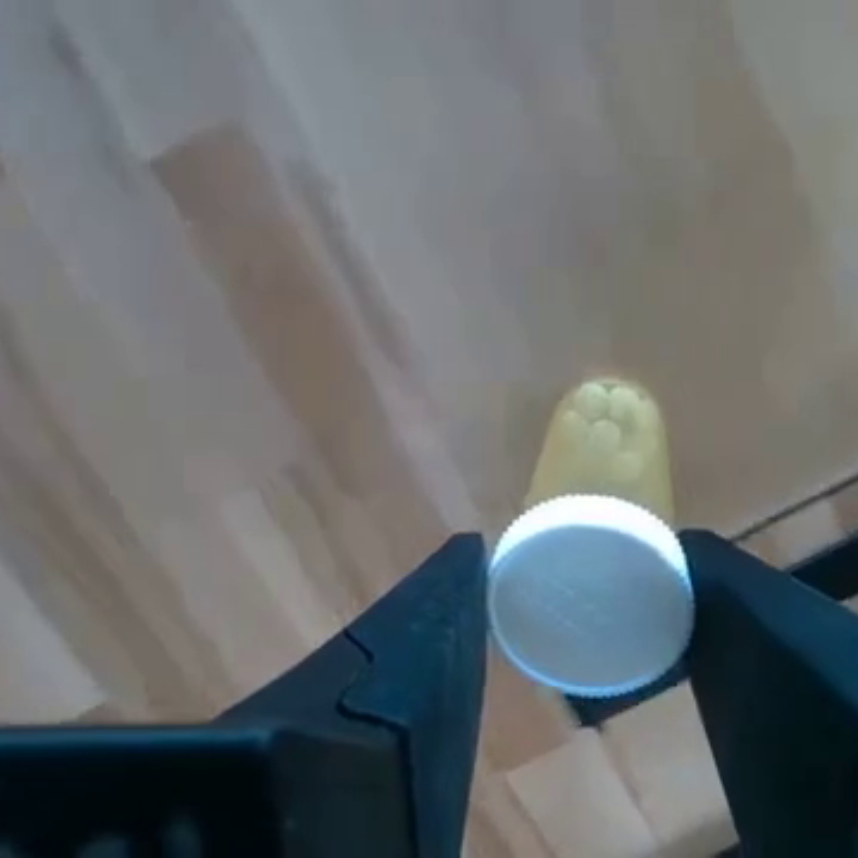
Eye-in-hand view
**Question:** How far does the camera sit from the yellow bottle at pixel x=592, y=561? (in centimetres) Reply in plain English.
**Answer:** The yellow bottle at pixel x=592, y=561 is at a depth of 9.3 cm.

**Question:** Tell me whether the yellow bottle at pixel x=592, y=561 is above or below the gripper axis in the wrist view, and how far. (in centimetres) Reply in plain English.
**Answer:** In the end effector frame, the vertical misalignment between the approach axis and the yellow bottle at pixel x=592, y=561 is 0.9 cm up.

